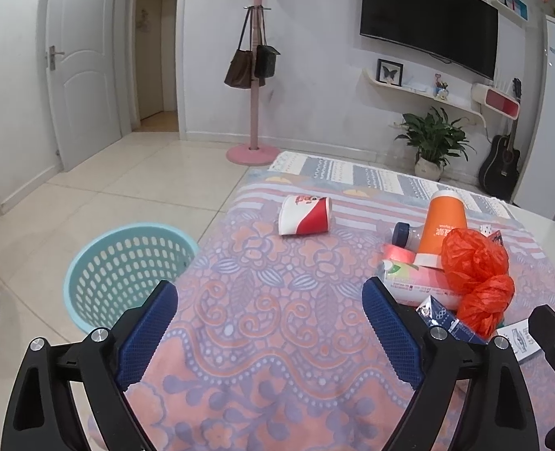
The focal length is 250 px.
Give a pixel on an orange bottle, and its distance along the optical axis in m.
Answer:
(444, 222), 0.275 m

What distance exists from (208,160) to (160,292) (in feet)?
5.32

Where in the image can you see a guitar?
(501,165)

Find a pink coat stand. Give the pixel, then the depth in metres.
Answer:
(254, 67), 1.273 metres

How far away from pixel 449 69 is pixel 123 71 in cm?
282.3

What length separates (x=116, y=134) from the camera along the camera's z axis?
1.93 metres

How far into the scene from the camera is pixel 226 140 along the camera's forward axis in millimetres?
1867

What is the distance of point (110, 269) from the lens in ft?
1.48

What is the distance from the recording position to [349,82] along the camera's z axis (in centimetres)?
146.0

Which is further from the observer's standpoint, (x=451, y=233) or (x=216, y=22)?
(x=216, y=22)

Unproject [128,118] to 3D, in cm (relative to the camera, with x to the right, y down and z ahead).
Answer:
(-151.3, -108.0, 207.0)

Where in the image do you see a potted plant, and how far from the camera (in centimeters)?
[432,141], 129.3 centimeters

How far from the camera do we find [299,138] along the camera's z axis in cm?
176.8

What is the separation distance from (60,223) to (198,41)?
1538 millimetres

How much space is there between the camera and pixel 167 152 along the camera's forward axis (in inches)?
66.64

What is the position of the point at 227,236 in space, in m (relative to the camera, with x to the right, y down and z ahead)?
(-0.072, 0.016, 0.359)

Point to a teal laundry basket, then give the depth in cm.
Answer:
(128,271), 49.1 cm

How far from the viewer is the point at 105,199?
114.5 centimetres

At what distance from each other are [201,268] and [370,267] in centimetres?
22.6

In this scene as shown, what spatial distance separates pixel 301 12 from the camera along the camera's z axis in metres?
1.22

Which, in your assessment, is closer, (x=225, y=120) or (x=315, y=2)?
(x=315, y=2)

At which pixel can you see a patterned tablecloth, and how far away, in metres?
[271, 312], 0.263 metres

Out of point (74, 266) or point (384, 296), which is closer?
point (384, 296)
